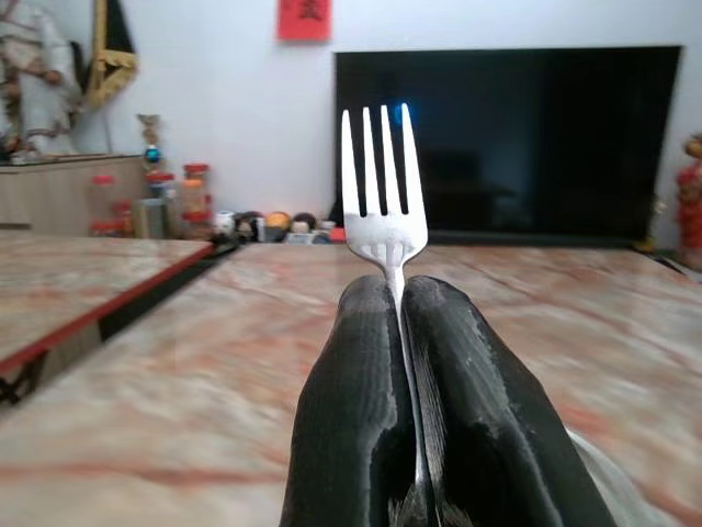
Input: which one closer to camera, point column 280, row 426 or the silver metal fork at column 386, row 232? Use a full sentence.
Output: Point column 280, row 426 and the silver metal fork at column 386, row 232 differ in depth, and the closer of them is the silver metal fork at column 386, row 232.
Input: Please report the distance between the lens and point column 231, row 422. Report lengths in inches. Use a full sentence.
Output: In this image, the depth of point column 231, row 422 is roughly 15.6 inches.
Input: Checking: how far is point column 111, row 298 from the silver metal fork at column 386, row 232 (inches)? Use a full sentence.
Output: The vector from point column 111, row 298 to the silver metal fork at column 386, row 232 has a length of 28.5 inches.
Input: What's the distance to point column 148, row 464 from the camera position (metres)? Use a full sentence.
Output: From the viewpoint of this photo, point column 148, row 464 is 0.347 metres away.
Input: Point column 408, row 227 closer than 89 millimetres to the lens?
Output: No
